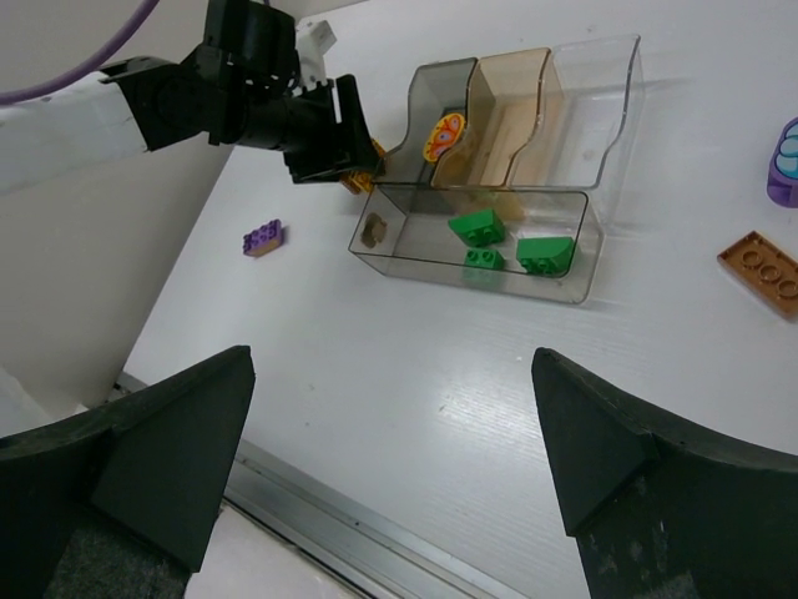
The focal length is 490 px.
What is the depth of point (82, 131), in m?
0.35
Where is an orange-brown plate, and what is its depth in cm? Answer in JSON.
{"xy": [761, 270], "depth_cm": 34.9}
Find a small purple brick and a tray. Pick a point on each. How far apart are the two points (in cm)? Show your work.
Small purple brick: at (263, 238), depth: about 66.0 cm
Tray: at (599, 87), depth: about 49.1 cm
Offset across the image: about 41.1 cm
Depth offset = 66.0 - 49.1 = 16.9 cm
Distance = sqrt(offset across the image^2 + depth offset^2) = sqrt(41.1^2 + 16.9^2) = 44.4 cm
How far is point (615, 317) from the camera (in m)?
0.40
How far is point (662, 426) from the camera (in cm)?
8.6
